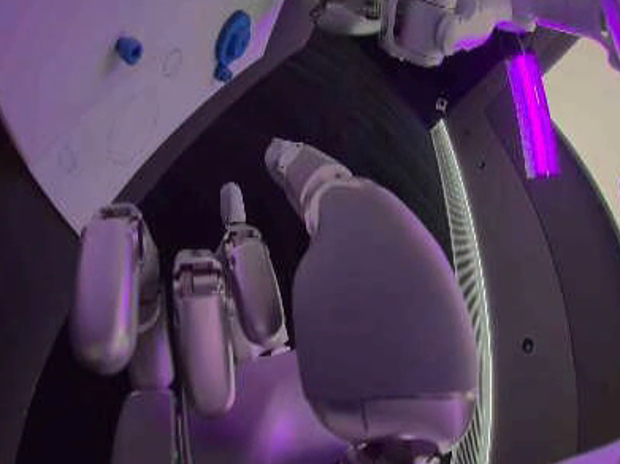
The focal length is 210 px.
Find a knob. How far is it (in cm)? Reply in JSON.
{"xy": [232, 40], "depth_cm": 22.2}
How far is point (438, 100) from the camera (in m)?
2.458
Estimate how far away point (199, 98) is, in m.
0.260
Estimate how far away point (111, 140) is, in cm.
14.5
